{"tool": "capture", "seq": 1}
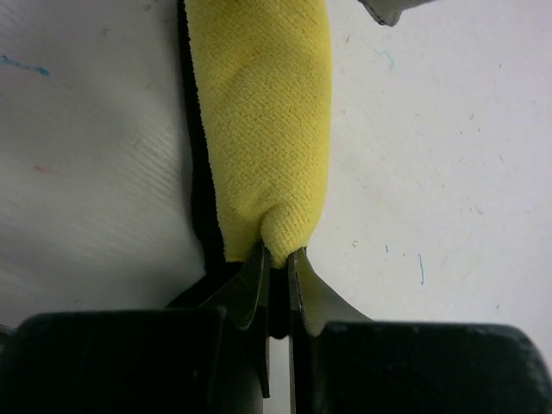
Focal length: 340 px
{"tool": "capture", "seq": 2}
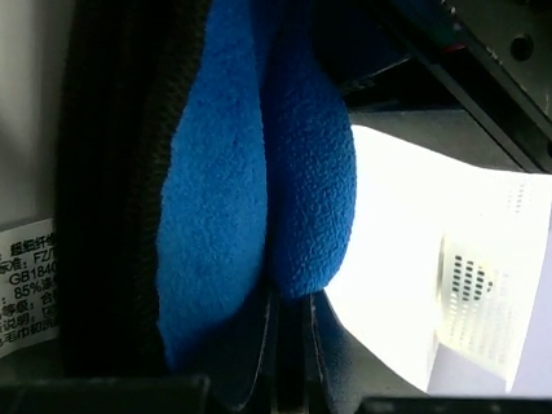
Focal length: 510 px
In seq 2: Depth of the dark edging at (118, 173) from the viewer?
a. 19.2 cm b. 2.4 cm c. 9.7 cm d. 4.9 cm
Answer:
c.
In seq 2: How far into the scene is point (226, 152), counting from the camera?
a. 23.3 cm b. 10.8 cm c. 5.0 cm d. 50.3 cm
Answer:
b.
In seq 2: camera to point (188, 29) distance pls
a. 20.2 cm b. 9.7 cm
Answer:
b.
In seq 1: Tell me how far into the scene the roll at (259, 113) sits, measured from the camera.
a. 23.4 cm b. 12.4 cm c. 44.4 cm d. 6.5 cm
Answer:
b.
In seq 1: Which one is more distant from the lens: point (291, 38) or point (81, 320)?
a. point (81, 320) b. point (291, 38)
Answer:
b.
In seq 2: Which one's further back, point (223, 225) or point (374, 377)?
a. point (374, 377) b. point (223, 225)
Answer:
b.
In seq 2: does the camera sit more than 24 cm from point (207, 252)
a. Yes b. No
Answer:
b.
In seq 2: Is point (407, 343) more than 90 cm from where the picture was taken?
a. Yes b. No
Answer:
b.
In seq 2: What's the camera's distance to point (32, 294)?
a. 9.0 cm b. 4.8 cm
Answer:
a.
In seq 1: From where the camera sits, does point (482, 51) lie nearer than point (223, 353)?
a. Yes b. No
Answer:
b.
